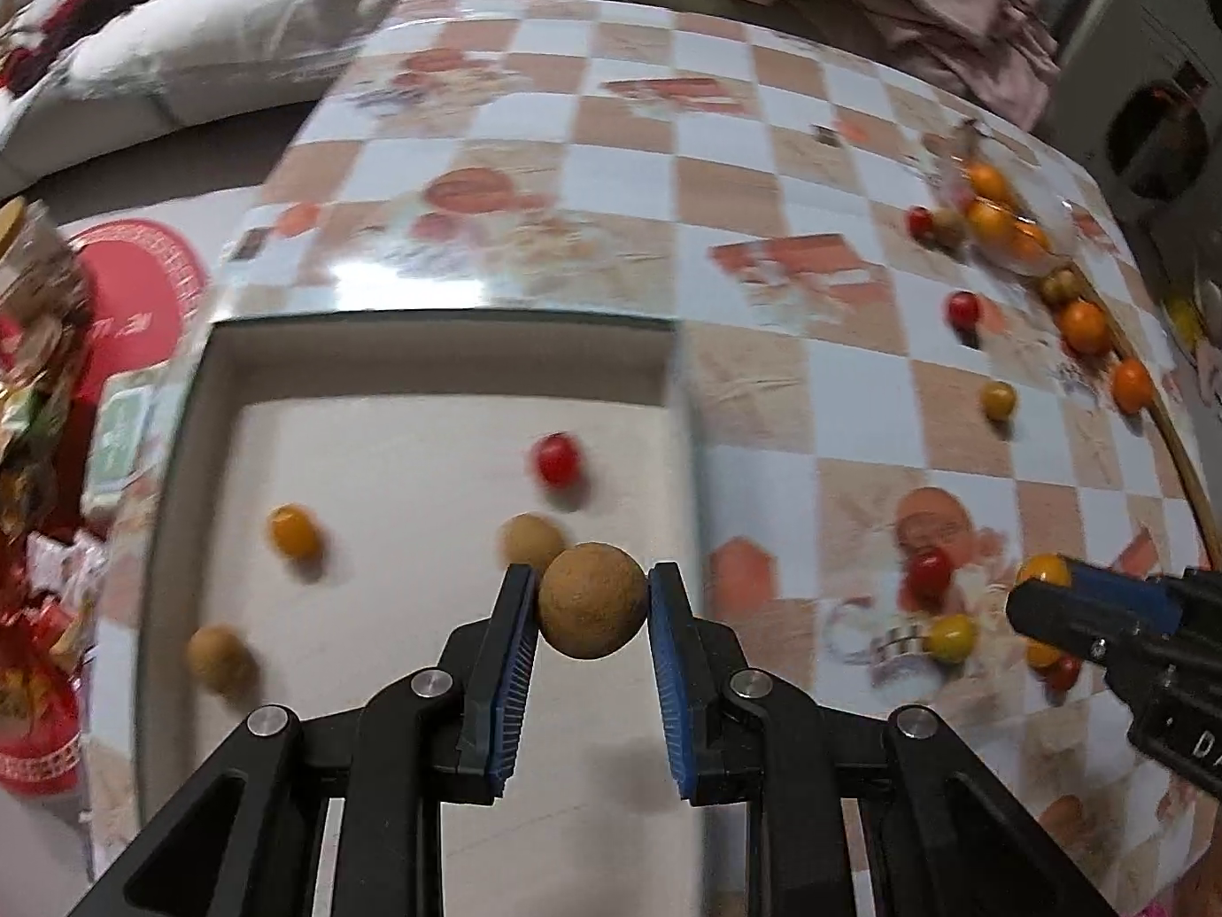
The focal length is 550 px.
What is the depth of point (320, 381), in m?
0.23
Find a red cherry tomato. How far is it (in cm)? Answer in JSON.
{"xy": [555, 454], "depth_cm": 20.2}
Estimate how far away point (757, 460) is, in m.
0.23
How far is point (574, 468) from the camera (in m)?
0.20
